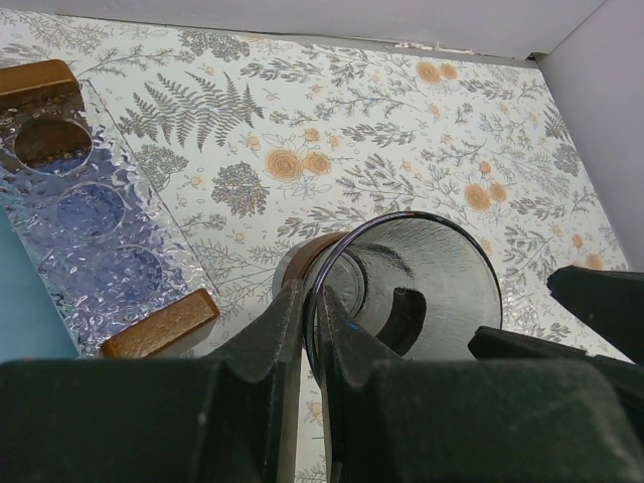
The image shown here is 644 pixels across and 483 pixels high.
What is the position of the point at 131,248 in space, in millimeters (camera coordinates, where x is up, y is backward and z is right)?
(-2, -224, -104)

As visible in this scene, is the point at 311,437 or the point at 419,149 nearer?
the point at 311,437

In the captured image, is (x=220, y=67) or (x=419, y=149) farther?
(x=419, y=149)

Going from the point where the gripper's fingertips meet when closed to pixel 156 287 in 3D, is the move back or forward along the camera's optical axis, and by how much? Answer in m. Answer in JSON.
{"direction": "forward", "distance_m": 0.070}

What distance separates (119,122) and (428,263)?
0.348m

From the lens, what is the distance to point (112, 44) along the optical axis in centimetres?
41.5

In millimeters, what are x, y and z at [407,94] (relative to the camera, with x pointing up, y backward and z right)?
(208, -542, 128)

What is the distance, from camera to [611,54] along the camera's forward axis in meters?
0.617

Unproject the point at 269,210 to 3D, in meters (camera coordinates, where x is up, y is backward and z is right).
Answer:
(0.036, -0.410, -0.047)

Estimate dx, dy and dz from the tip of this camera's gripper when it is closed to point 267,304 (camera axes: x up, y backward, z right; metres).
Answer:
(-0.038, -0.226, -0.043)

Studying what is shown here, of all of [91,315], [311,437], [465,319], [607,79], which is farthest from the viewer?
[607,79]

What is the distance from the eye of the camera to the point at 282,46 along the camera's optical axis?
19.47 inches

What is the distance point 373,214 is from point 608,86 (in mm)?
491

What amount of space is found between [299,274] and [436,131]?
0.437 m

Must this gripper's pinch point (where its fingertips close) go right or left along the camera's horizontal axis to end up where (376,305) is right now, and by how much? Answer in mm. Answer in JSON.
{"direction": "right", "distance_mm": 35}

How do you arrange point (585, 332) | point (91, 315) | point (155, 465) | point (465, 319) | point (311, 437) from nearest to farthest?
point (155, 465)
point (465, 319)
point (91, 315)
point (311, 437)
point (585, 332)

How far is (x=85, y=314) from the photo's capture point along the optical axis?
203 mm

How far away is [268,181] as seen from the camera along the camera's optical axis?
42.2cm

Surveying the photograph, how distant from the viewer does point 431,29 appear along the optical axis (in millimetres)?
592

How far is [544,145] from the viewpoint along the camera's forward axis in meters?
0.607

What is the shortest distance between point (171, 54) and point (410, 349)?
0.415 m

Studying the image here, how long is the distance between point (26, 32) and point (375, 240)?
43.1 centimetres

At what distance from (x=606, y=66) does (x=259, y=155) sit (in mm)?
593

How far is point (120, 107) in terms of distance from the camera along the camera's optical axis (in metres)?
0.394

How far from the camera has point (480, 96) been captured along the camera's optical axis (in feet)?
1.950

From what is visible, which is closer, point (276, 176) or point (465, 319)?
point (465, 319)

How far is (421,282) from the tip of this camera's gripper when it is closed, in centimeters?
6.6
